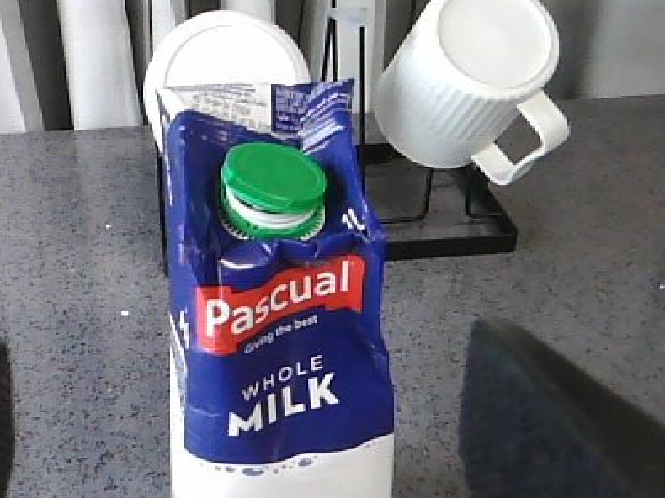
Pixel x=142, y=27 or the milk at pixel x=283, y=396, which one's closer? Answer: the milk at pixel x=283, y=396
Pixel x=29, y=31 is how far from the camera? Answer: 24.1 inches
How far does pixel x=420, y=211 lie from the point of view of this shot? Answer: 22.1 inches
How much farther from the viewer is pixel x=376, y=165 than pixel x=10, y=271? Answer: 4.4 inches
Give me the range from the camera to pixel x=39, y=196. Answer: 22.5 inches
